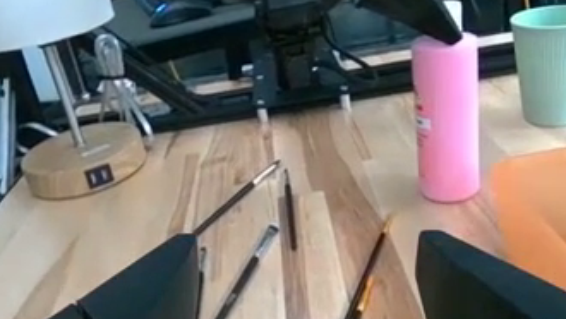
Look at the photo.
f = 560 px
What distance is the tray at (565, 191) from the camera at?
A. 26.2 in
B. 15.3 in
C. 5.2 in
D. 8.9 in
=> B.
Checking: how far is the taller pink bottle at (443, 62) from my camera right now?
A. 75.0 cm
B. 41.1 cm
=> B.
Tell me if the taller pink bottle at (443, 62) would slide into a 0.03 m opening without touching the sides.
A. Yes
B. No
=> B.
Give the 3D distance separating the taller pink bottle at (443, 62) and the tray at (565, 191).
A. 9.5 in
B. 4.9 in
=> B.
